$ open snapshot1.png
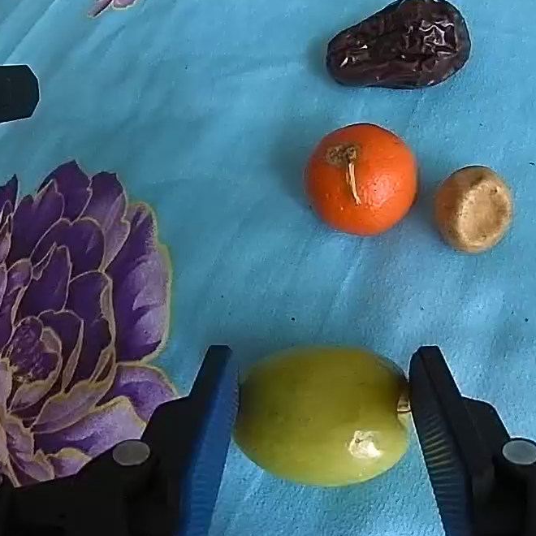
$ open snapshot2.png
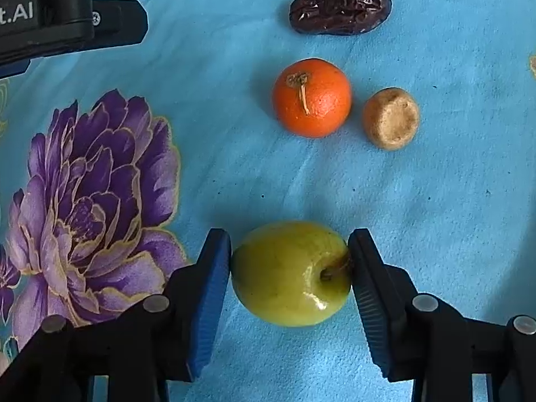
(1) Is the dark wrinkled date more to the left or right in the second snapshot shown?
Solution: Right
